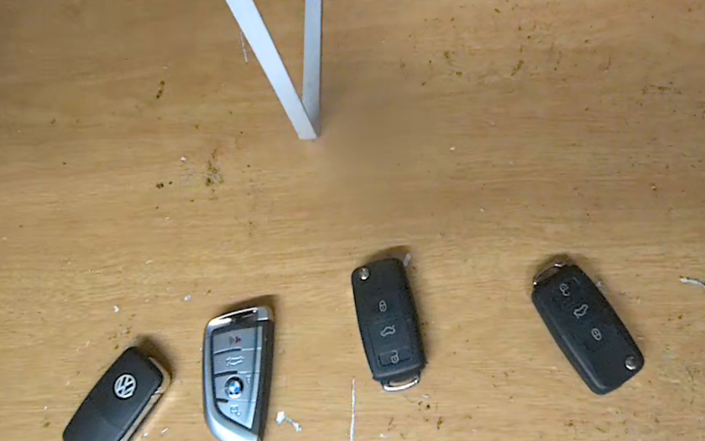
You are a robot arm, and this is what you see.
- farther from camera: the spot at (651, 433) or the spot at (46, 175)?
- the spot at (46, 175)
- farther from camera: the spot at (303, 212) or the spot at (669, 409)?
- the spot at (303, 212)
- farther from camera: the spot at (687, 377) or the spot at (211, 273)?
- the spot at (211, 273)
